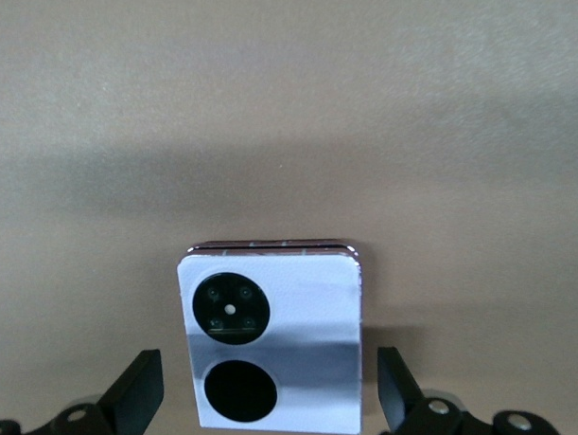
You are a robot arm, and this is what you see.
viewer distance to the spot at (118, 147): 15 centimetres.
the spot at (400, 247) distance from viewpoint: 15 centimetres.
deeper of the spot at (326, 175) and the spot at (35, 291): The spot at (35, 291).
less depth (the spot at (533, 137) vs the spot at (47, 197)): The spot at (533, 137).
